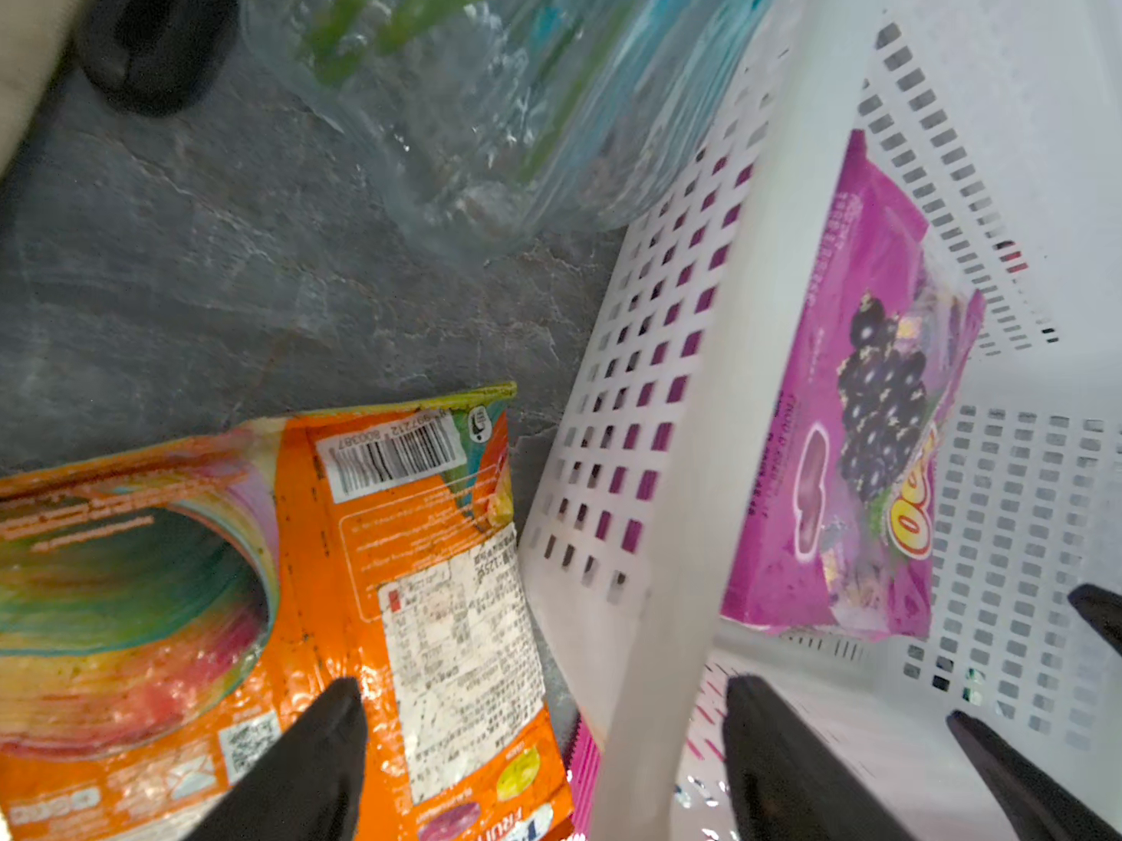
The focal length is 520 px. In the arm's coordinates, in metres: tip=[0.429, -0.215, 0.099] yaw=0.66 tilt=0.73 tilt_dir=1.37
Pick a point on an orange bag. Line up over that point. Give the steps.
Orange bag: pixel (307, 596)
Going straight down, the gripper lands at: (537, 703)
Error right in the image ≈ -0.030 m
Error up in the image ≈ 0.010 m
Image right, in the arm's axes = (cos(yaw), sin(yaw)) = (cos(0.66), sin(0.66)) = (0.790, 0.613)
Image up, in the arm's axes = (-sin(yaw), cos(yaw)) = (-0.613, 0.790)
Move = error right · image right + error up · image up = -0.030 · (0.790, 0.613) + 0.010 · (-0.613, 0.790) = (-0.030, -0.010) m
New position = tip + move = (0.429, -0.215) + (-0.030, -0.010) = (0.399, -0.225) m
Distance to move = √((-0.030)² + (-0.010)²) = 0.032 m
Lined up to begin with (within 0.02 m)? 0.032 ≥ 0.02, so no
